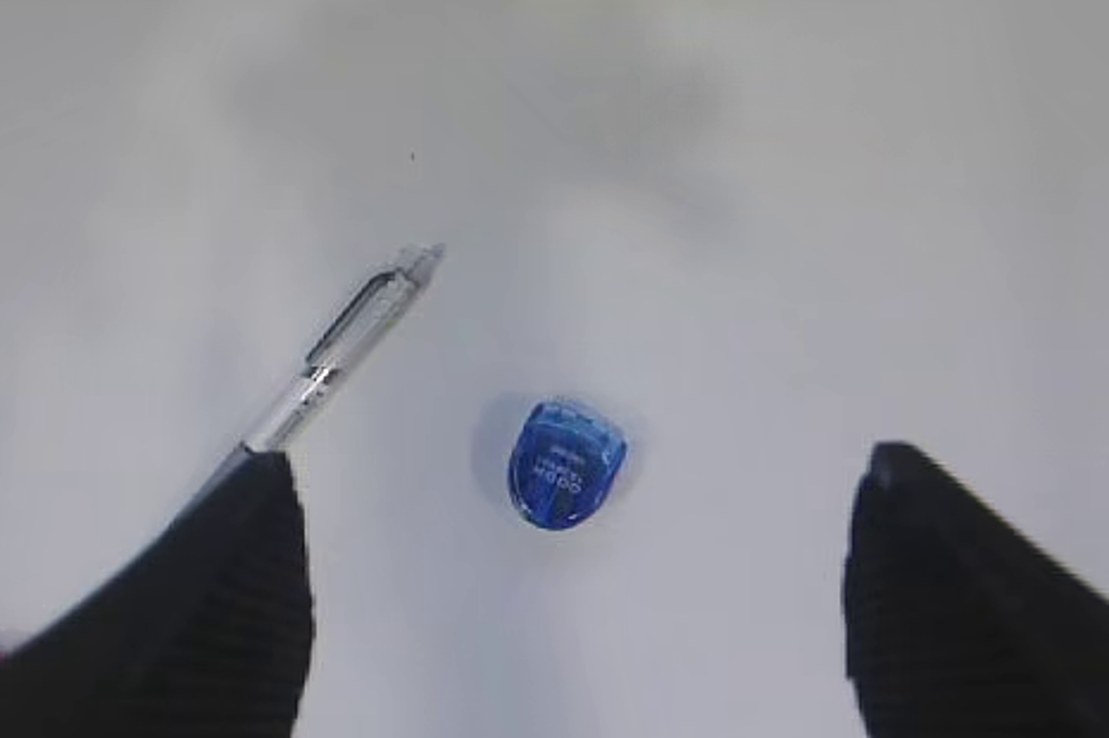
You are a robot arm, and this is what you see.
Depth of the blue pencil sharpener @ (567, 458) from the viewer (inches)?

~15.8 inches.

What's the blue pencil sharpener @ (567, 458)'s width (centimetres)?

~3.5 centimetres.

